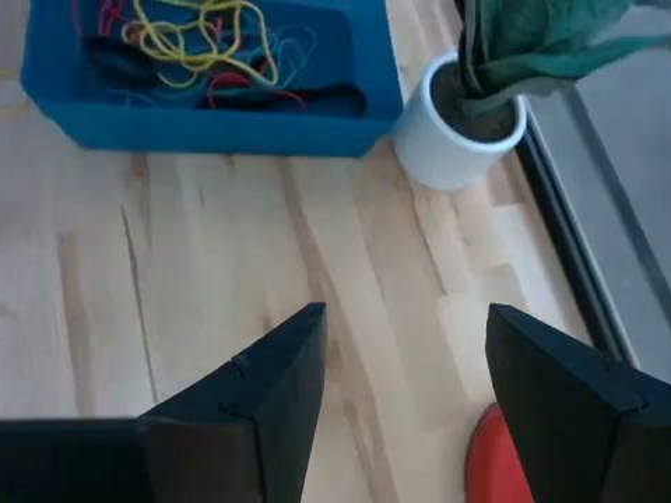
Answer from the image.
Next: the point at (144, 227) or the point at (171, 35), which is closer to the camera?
point at (144, 227)
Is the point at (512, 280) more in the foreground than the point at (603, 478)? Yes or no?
No.
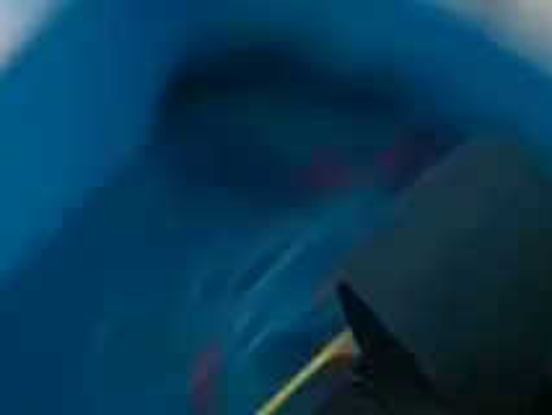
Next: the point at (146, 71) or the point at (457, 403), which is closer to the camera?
point at (457, 403)
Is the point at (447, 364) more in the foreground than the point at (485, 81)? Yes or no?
Yes.
